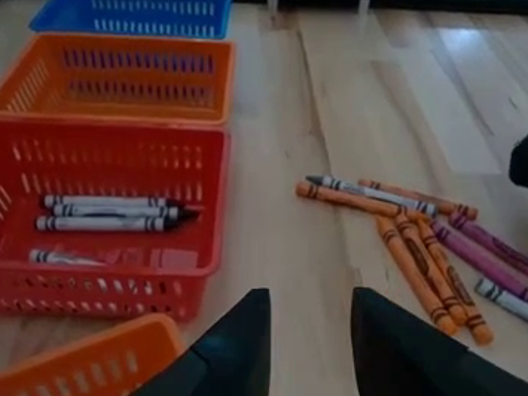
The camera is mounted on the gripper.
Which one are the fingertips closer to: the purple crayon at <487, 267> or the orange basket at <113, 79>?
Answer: the purple crayon
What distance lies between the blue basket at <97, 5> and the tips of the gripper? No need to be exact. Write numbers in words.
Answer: forty-five centimetres
